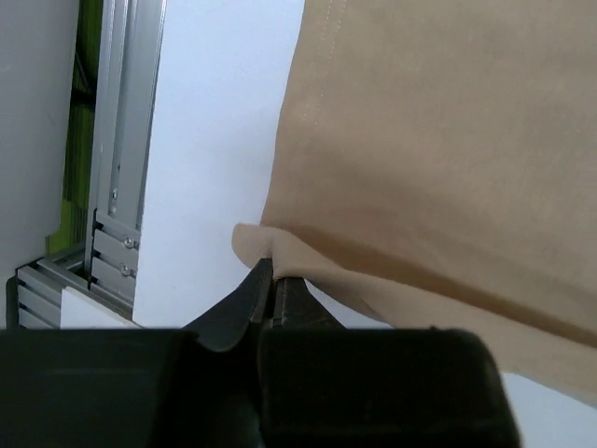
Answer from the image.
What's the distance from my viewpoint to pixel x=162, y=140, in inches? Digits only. 10
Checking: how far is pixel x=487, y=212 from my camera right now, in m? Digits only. 0.19
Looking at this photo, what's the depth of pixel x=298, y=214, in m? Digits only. 0.22
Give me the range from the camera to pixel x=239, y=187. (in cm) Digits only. 24
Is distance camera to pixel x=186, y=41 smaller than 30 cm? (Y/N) Y
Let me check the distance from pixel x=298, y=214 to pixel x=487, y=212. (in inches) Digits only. 4
